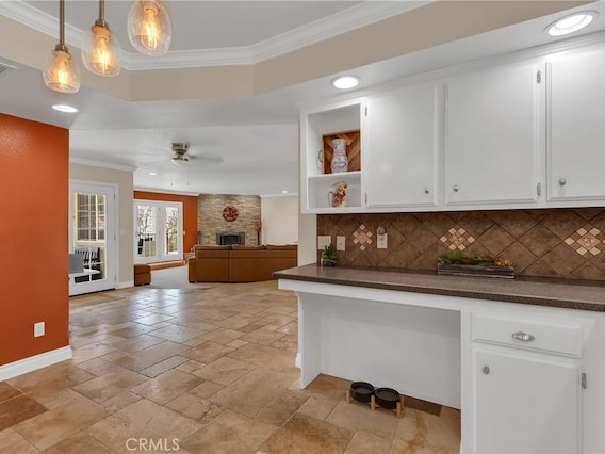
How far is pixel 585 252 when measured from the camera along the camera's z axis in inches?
76.5

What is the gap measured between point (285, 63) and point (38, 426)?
2.91 meters

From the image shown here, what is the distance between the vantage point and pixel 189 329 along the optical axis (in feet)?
12.8

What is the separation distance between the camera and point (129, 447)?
1.83m

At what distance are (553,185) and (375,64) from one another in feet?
3.94

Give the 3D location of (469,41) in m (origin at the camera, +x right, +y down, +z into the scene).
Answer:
(0.87, -0.98, 1.72)

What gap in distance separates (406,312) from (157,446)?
1.81m

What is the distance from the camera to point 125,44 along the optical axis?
2.21m

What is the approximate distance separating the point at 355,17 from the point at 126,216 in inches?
240

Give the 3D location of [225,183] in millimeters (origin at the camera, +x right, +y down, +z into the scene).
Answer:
(-2256, -1255, 9227)

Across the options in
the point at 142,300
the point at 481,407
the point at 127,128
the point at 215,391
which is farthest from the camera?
the point at 142,300

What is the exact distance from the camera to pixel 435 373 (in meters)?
2.30

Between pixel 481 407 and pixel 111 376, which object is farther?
pixel 111 376

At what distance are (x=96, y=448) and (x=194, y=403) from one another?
63cm

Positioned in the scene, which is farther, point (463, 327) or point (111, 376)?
point (111, 376)

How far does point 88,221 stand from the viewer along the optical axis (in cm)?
597

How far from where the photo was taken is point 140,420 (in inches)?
81.6

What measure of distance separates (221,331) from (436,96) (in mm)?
3296

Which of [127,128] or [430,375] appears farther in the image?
[127,128]

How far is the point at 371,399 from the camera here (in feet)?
7.42

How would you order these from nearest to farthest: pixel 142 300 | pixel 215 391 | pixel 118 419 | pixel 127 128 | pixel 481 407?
pixel 481 407
pixel 118 419
pixel 215 391
pixel 127 128
pixel 142 300

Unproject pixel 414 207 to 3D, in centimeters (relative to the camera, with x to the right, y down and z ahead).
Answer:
(75, -13, 217)

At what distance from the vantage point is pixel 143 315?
4518 mm
